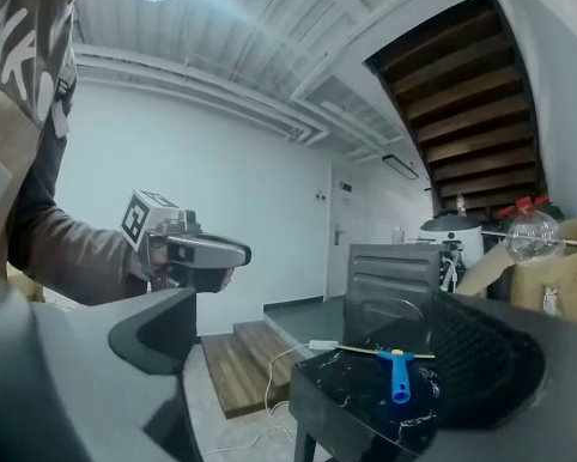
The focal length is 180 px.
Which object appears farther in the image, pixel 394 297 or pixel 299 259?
pixel 299 259

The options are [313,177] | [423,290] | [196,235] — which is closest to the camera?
[196,235]

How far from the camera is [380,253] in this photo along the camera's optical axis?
0.864 meters

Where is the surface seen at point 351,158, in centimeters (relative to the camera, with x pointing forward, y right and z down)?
(298.2, 113.7, -130.5)

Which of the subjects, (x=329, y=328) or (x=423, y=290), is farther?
(x=329, y=328)

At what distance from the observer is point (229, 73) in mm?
1563

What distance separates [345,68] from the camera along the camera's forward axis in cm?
119.1

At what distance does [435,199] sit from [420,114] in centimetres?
127.8

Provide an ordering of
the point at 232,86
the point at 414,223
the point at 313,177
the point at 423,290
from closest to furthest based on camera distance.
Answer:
the point at 423,290, the point at 232,86, the point at 313,177, the point at 414,223

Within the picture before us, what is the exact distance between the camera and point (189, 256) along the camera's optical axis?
0.713 feet

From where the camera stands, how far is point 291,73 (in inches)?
60.22

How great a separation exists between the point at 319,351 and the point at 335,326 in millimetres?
511

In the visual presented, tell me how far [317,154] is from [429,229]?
193.4cm

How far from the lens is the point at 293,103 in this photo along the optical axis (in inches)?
74.74

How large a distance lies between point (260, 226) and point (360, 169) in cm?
228.5

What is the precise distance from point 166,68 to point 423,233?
2.776 m

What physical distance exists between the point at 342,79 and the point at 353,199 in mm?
2016

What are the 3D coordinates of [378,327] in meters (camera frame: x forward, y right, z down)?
(0.821, 0.448, 0.506)

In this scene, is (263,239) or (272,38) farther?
(263,239)

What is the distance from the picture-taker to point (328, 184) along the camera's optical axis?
2.694 metres

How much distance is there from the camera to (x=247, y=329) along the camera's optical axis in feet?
5.934

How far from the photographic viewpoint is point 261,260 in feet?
6.963

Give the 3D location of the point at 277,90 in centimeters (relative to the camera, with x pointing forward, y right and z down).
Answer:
(180.2, -17.0, -168.6)
